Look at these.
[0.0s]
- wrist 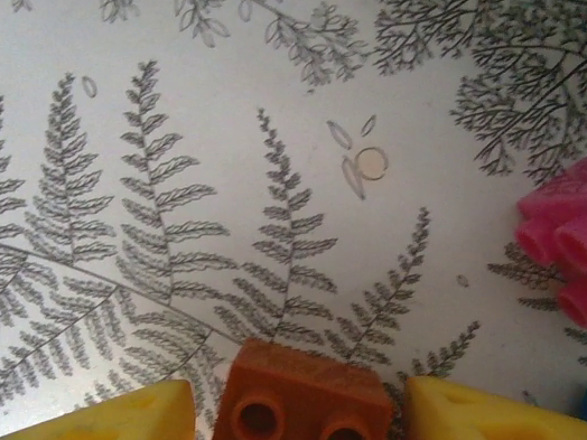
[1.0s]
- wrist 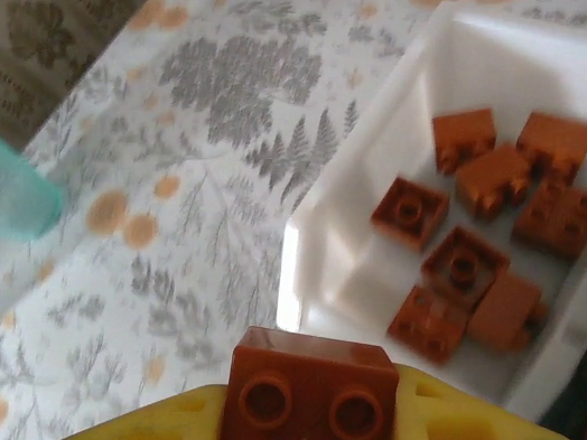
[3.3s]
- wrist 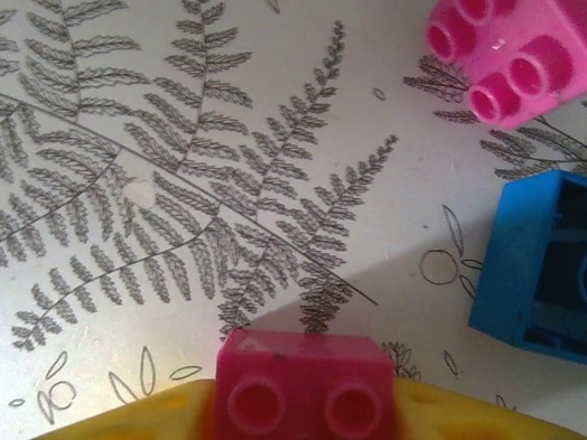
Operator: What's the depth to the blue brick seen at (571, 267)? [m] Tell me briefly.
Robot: 0.078 meters, roughly.
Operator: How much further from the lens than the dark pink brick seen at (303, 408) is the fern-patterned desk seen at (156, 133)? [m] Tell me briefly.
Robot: Estimated 0.023 meters.
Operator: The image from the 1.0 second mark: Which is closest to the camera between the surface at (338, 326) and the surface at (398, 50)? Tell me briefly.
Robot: The surface at (338, 326) is the nearer one.
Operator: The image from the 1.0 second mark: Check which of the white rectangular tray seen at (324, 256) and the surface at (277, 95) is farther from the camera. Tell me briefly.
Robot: That's the surface at (277, 95).
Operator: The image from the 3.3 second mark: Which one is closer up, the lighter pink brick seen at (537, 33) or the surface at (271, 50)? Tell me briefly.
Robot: Should be the lighter pink brick seen at (537, 33).
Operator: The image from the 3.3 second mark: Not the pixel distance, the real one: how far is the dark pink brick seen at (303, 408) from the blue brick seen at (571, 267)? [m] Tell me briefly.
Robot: They're about 0.054 meters apart.
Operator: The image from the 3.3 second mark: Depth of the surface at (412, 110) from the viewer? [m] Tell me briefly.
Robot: Maybe 0.099 meters.
